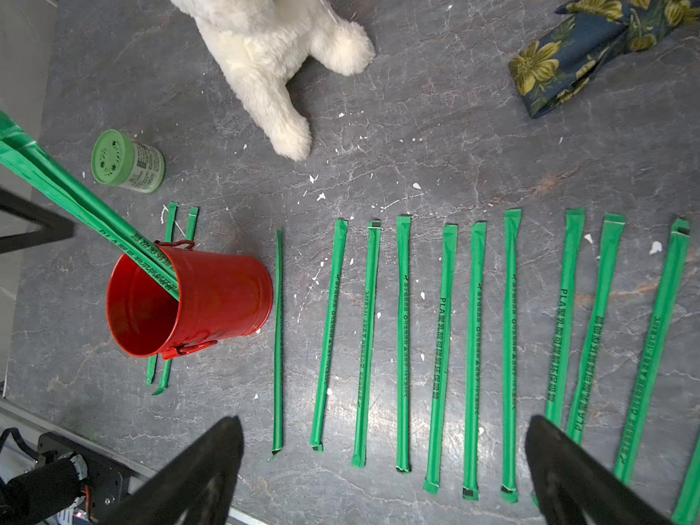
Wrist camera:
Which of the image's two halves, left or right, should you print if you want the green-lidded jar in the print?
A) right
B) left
B)

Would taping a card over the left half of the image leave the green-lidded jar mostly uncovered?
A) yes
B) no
B)

